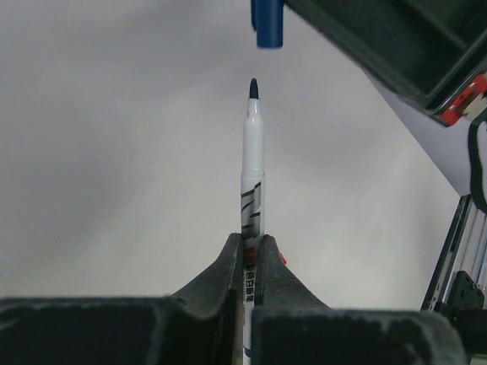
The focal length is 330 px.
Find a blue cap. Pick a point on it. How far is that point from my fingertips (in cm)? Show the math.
Where the fingertips would meet: at (271, 246), depth: about 14.9 cm
Blue cap: at (268, 21), depth: about 12.8 cm
Forward = object depth - fingertip depth = 12.8 - 14.9 = -2.1 cm
Right of the fingertips: about -0.1 cm
Down from the fingertips: about -9.0 cm
Straight-line distance = sqrt(forward^2 + right^2 + down^2) = sqrt((-2.1)^2 + (-0.1)^2 + (-9.0)^2) = 9.2 cm
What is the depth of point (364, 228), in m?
0.47
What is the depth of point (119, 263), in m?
0.29
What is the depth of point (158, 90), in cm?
36.4
